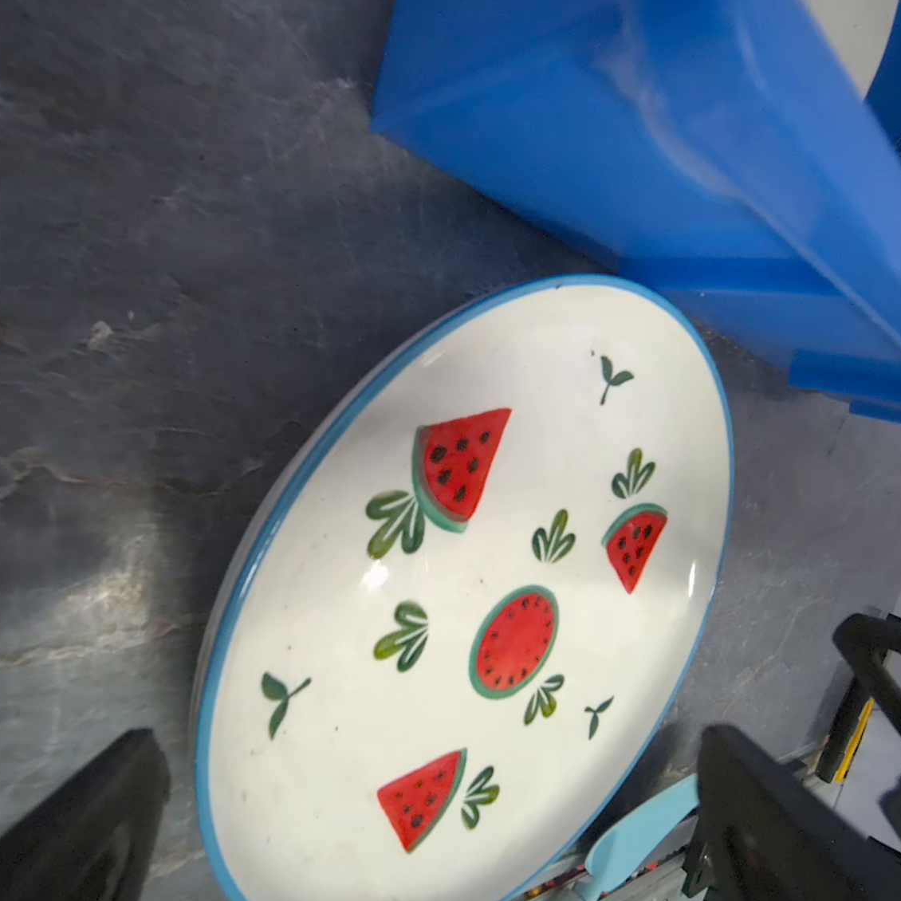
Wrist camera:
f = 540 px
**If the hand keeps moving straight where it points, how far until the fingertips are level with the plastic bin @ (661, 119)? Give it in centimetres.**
1.8 cm in the pointing direction.

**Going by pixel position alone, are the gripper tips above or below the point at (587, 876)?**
In the photo, the gripper tips are above the point at (587, 876).

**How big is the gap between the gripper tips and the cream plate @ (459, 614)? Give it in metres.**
Around 0.073 m to the cream plate @ (459, 614).

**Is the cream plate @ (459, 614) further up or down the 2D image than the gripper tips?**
The cream plate @ (459, 614) is further up in the 2D image.

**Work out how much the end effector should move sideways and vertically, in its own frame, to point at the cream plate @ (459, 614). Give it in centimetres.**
It's 1.4 cm to the right and 2.8 cm down in the gripper's frame.

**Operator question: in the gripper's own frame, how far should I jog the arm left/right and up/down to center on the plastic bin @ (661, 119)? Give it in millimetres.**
The alignment correction needed for the plastic bin @ (661, 119) in the gripper frame is 32 mm to the right and 93 mm up.

